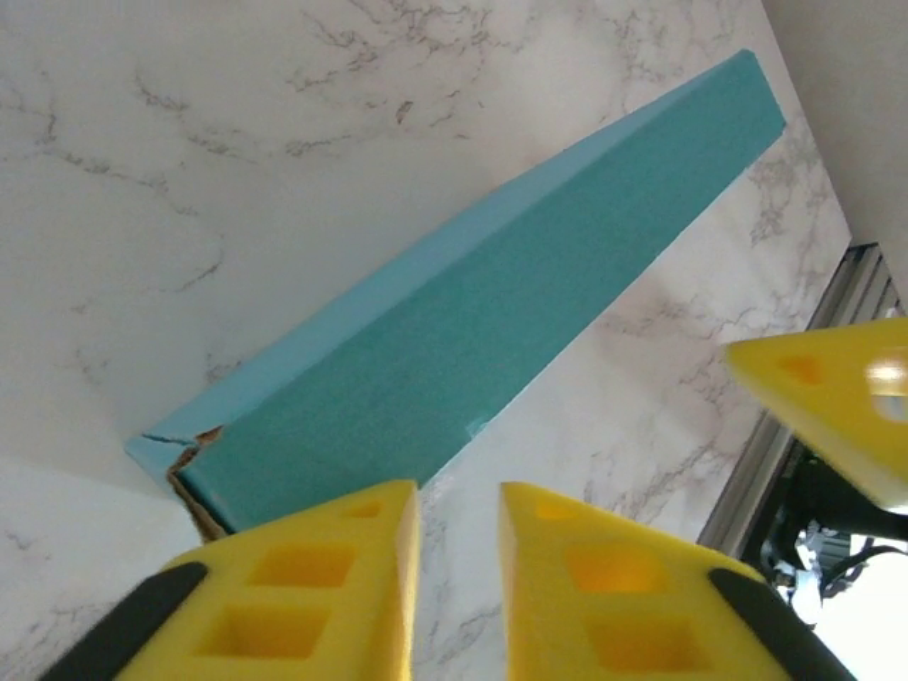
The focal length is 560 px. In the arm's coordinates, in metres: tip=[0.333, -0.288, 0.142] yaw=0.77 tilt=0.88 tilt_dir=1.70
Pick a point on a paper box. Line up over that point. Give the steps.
Paper box: at (468, 314)
Spot straight below the gripper: (247, 461)
Gap right in the picture ≈ 0.005 m
Gap up in the picture ≈ 0.035 m
Picture right, in the arm's axes = (cos(yaw), sin(yaw)) = (cos(0.77), sin(0.77)) = (0.718, 0.696)
Picture up, in the arm's axes = (-sin(yaw), cos(yaw)) = (-0.696, 0.718)
Move = gap right × picture right + gap up × picture up = 0.005 × (0.718, 0.696) + 0.035 × (-0.696, 0.718) = (-0.021, 0.029) m
Target = tip + move = (0.333, -0.288) + (-0.021, 0.029) = (0.312, -0.259) m
Distance to move = √((-0.021)² + 0.029²) = 0.036 m
Lined up before moving (within 0.02 m)? 0.036 ≥ 0.02, so no
